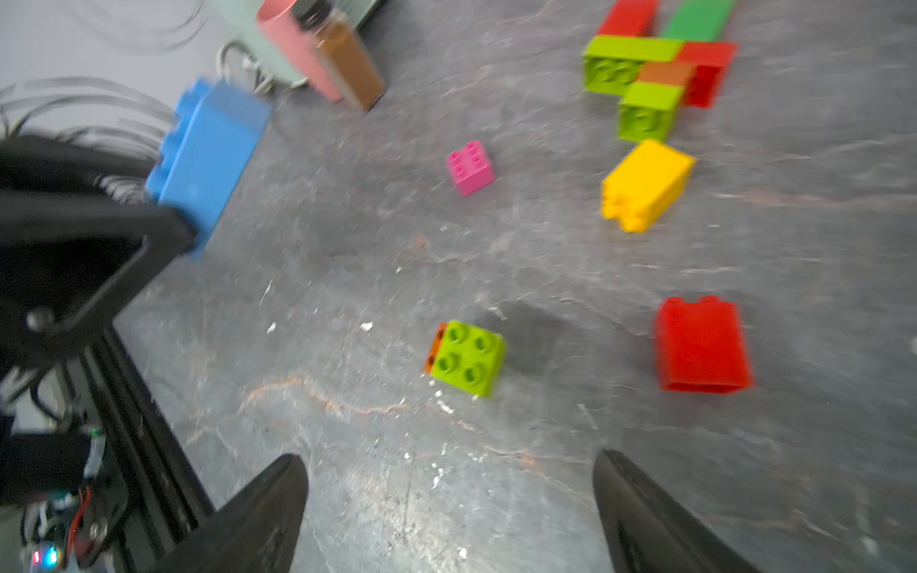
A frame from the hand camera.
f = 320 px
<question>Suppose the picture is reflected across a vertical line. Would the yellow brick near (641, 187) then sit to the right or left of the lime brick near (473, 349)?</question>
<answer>left</answer>
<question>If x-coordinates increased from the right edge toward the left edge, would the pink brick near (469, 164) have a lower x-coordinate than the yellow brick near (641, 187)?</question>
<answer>no</answer>
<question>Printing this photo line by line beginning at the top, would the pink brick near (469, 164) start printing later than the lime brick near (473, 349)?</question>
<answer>no</answer>
